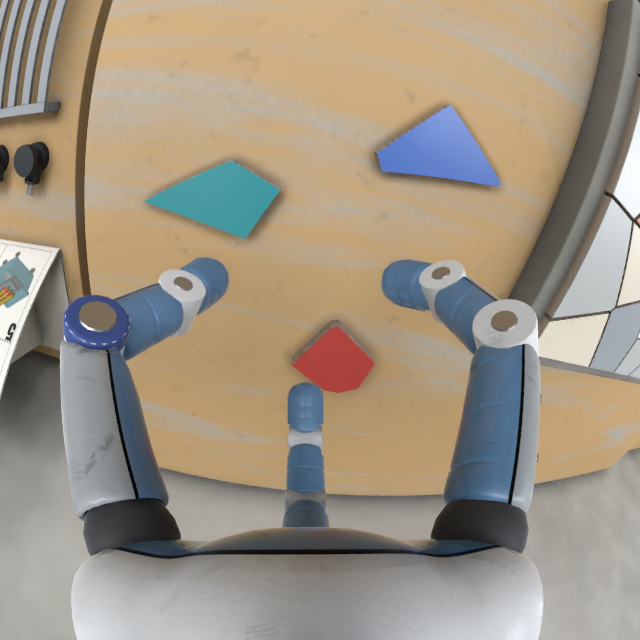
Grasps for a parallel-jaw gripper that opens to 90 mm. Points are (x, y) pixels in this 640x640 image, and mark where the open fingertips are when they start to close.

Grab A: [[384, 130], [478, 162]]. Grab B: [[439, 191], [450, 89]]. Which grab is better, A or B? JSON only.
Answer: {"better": "B", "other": "finger_hits_object"}

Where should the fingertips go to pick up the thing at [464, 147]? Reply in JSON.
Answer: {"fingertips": [[435, 192], [444, 86]]}

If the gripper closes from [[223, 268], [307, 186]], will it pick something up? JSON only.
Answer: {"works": false, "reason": "slips"}

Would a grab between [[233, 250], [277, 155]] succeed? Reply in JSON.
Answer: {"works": true}

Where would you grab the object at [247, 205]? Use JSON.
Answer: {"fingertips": [[187, 237], [268, 148]]}

